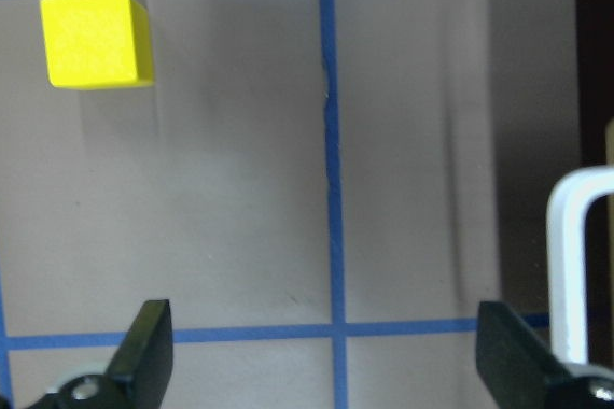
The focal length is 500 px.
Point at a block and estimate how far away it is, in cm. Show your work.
Position in the image: (98, 48)
Endpoints: (46, 44), (149, 37)
Size in the image = √((149 - 46)² + (44 - 37)²) = 103 px
Physical size ≈ 6.2 cm
Distance = focal length · physical size / size in the image = 500 · 6.2 / 103 = 30.1 cm
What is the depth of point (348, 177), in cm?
35.7
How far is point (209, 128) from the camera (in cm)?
35.0
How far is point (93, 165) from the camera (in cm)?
35.0
